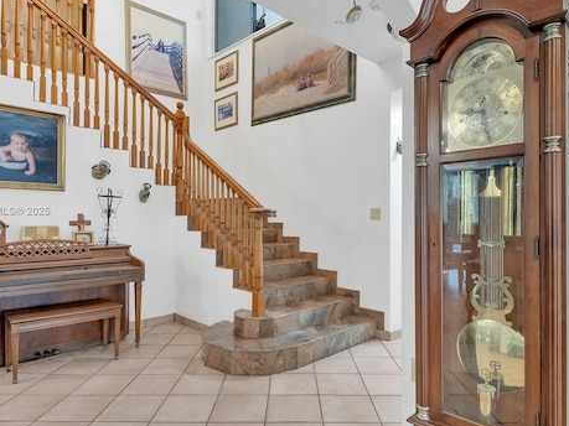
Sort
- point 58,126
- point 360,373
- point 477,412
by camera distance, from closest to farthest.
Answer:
point 477,412
point 360,373
point 58,126

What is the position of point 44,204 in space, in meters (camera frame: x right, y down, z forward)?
(-2.40, -0.08, 3.68)

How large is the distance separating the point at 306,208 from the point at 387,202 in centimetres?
114

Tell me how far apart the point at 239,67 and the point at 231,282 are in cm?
345

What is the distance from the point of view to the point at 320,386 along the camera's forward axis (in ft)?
9.07

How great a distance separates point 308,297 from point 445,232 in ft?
9.55

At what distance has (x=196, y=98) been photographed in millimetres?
6073

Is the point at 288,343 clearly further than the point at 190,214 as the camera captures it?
No

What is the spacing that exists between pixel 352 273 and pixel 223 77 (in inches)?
147

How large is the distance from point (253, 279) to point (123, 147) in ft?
6.73

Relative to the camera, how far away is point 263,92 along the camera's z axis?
5.19 metres

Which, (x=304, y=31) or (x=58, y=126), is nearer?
(x=58, y=126)

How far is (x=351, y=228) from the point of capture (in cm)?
408

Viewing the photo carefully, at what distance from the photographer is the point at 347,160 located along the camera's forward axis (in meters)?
4.14

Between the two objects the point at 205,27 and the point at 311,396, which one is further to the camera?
the point at 205,27

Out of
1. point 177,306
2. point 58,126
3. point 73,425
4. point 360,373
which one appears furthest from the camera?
point 177,306

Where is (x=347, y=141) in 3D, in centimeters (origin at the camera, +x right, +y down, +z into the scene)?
(72, -80, 414)

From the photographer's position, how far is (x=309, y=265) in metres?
4.43

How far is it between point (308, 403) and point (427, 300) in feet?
5.41

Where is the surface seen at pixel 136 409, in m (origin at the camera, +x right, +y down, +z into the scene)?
(-0.98, 1.31, 2.46)

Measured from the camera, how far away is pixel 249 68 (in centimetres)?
537

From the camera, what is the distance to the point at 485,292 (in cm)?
121

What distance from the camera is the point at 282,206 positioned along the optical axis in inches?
194
